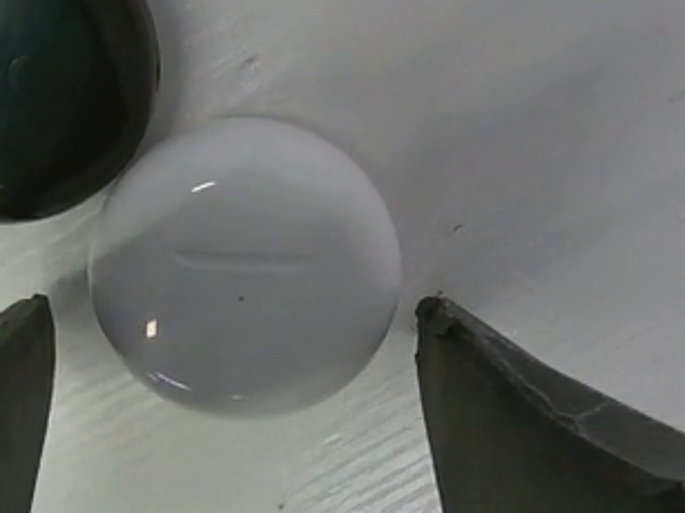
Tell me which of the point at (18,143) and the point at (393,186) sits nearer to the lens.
the point at (18,143)
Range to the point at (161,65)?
about 5.4 in
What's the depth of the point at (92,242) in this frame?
about 5.4 in
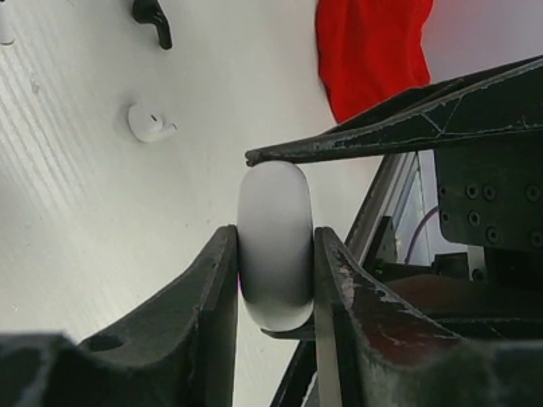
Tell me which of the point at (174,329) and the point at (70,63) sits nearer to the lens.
the point at (174,329)
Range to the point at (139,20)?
about 9.4 in
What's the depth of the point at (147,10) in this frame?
about 9.3 in
